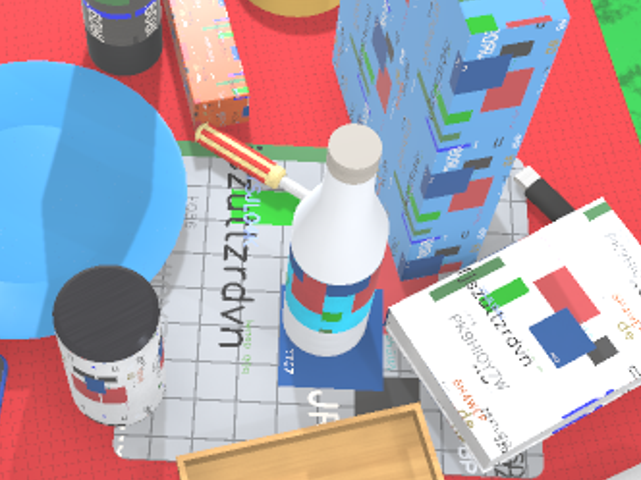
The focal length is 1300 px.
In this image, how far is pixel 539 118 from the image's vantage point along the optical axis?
3.378ft

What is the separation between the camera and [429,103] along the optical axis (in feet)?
2.59

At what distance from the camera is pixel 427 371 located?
0.90 metres

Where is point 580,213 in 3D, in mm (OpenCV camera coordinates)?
(187, -20, 954)

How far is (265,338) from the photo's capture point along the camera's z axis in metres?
0.92

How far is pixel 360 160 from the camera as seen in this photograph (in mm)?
726

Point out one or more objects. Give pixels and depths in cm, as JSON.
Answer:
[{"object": "box", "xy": [441, 14], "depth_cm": 73.4}, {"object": "screwdriver", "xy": [248, 159], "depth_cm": 97.0}, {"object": "plug", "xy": [543, 195], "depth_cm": 97.8}]

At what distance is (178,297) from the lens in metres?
0.93

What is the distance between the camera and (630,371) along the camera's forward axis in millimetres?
899

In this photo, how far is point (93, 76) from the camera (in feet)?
3.27
